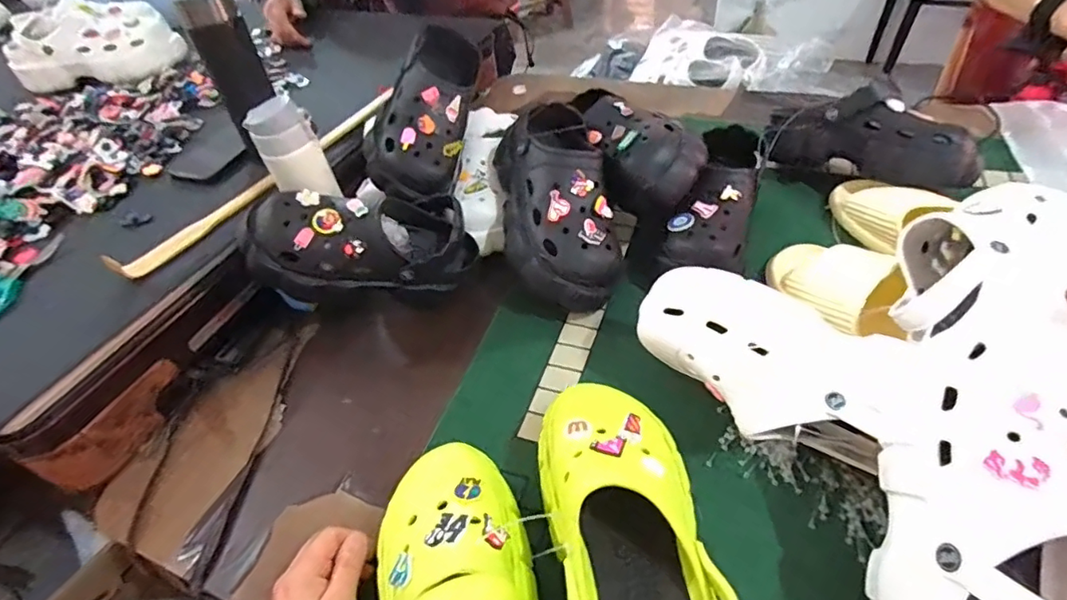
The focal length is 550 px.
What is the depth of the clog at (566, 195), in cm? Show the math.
Edges: (533, 107), (577, 313)
Real size ≈ 24.7 cm
Size in pixels = √((577 - 533)² + (313 - 107)²) = 211 px
Depth = focal length × real size / size in pixels = 550 × 24.7 / 211 = 64.4 cm
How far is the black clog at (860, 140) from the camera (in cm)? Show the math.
Edges: (765, 129), (982, 165)
Real size ≈ 27.6 cm
Size in pixels = √((982 - 765)² + (165 - 129)²) = 220 px
Depth = focal length × real size / size in pixels = 550 × 27.6 / 220 = 69.0 cm
